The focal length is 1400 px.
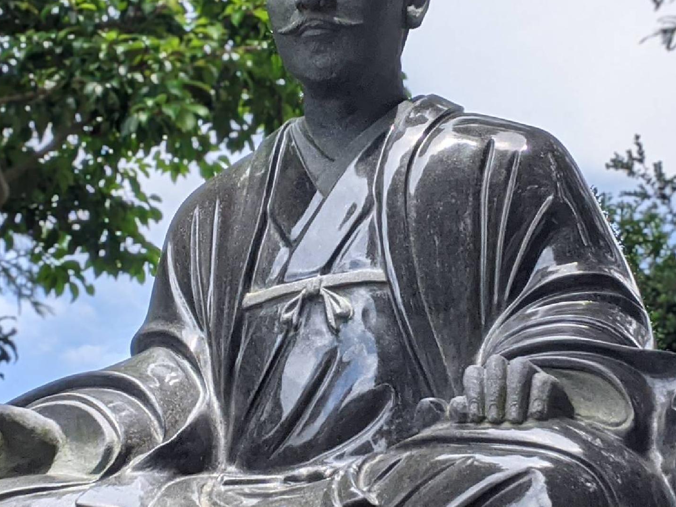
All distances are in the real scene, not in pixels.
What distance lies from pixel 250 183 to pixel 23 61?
4059 millimetres

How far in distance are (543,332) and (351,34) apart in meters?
1.03

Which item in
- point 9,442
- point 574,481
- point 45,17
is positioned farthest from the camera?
point 45,17

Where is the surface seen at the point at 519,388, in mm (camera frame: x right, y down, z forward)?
(384, 285, 2978)

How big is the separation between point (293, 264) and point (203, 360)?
381mm

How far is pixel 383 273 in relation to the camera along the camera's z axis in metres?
3.55

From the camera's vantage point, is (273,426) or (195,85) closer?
(273,426)

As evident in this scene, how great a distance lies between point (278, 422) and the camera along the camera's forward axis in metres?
3.49

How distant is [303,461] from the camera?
11.2 feet

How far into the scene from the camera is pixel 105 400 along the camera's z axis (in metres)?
3.61

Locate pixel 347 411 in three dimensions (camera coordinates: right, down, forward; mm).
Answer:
(24, 383, 3404)

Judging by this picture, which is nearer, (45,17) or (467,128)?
(467,128)

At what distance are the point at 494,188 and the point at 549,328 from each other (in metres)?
0.47

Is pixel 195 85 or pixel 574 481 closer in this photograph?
pixel 574 481

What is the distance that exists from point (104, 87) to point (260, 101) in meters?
1.13

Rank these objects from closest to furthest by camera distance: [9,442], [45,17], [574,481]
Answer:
[574,481] < [9,442] < [45,17]

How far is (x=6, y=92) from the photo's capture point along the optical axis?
8.55m

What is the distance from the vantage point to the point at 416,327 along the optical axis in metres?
3.49

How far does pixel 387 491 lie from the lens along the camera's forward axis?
9.46ft

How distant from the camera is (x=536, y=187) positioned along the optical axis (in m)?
3.57

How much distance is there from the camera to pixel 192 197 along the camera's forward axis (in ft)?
13.5

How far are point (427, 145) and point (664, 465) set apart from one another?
3.56 feet

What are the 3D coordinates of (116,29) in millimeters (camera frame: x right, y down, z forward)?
(-1204, -1217, 7558)
